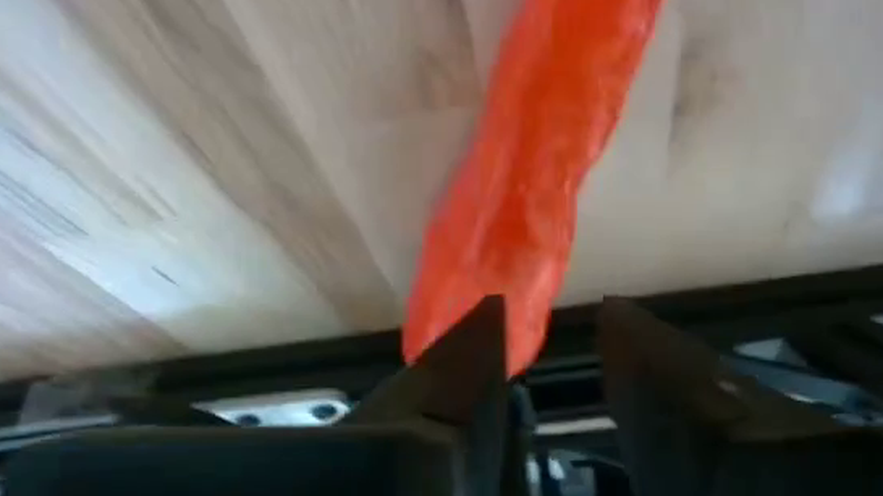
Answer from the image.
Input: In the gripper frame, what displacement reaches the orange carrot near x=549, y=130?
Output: 0.1 in left, then 1.5 in up, then 0.3 in forward
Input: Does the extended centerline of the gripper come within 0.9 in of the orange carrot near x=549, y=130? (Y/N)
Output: N
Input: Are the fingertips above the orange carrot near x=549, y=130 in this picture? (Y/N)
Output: N
